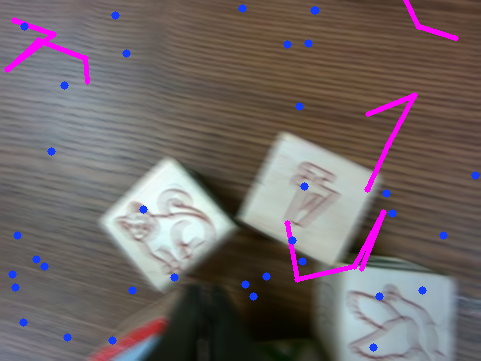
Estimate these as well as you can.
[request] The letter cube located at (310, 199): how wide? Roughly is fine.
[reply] ~30 millimetres
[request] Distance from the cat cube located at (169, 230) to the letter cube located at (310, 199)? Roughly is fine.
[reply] ~42 millimetres
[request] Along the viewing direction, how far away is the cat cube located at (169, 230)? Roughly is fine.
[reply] ~97 millimetres
